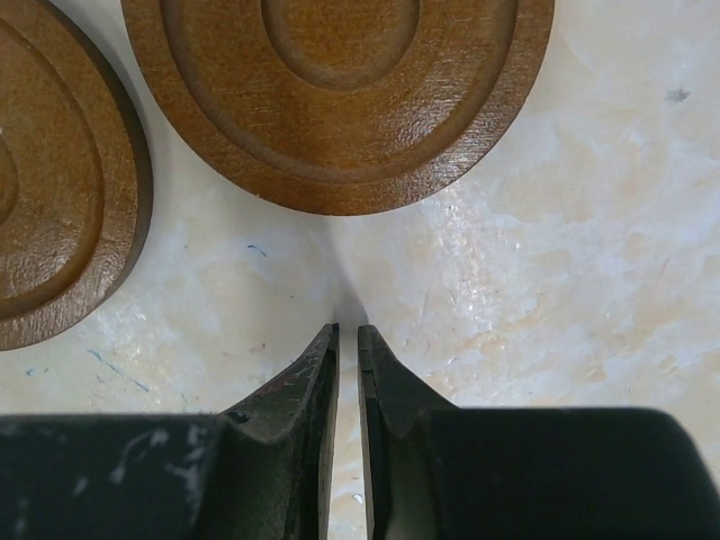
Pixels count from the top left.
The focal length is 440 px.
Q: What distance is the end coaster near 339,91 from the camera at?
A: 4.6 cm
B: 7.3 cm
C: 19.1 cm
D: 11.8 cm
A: D: 11.8 cm
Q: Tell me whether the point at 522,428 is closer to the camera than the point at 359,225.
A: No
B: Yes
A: B: Yes
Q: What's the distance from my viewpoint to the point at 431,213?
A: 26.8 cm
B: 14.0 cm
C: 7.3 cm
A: B: 14.0 cm
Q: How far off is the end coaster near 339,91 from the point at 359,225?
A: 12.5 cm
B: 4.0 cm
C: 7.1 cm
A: B: 4.0 cm
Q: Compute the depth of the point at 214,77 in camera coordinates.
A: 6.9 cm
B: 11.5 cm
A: B: 11.5 cm
